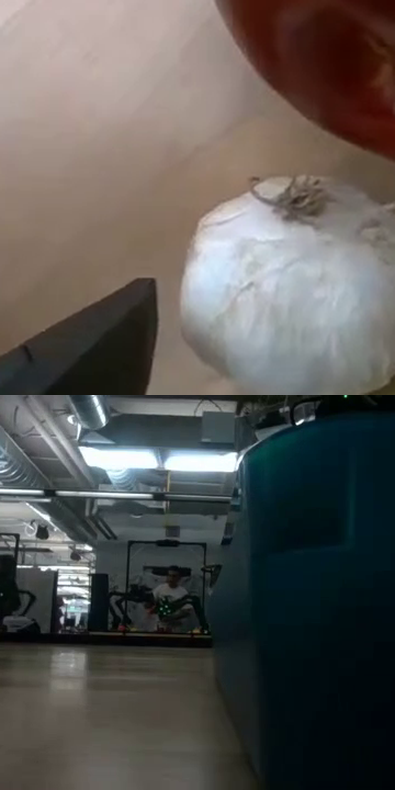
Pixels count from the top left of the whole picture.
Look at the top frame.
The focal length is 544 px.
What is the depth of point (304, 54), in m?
0.07
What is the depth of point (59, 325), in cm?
8.1
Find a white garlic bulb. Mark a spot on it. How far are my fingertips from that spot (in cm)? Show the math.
Where the fingertips would meet: at (288, 305), depth ≈ 11.0 cm
White garlic bulb: at (302, 297), depth ≈ 8.8 cm
Forward = object depth - fingertip depth = 8.8 - 11.0 = -2.2 cm
Right of the fingertips ≈ 0.0 cm
Down from the fingertips ≈ -0.5 cm
Total distance = √(forward² + right² + down²) = √((-2.2)² + 0.0² + (-0.5)²) = 2.3 cm
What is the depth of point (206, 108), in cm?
12.1
